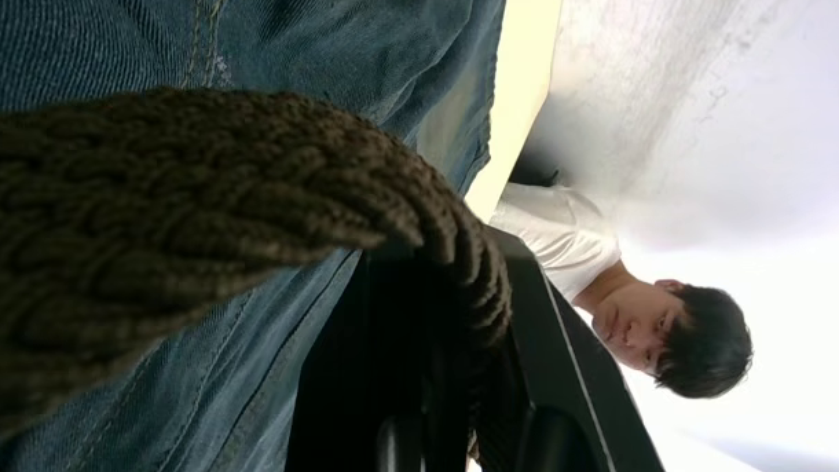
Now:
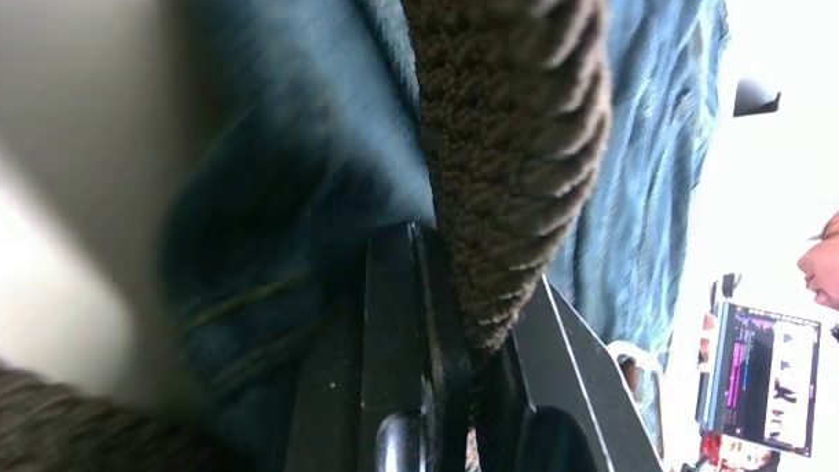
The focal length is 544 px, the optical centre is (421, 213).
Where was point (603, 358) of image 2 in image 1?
on the gripper
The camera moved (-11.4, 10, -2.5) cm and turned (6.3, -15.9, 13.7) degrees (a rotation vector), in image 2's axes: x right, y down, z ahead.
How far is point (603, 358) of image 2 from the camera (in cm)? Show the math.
Same point in image 1: it moves with the camera, so can't triangulate
Depth by eye ≈ 6.4 cm
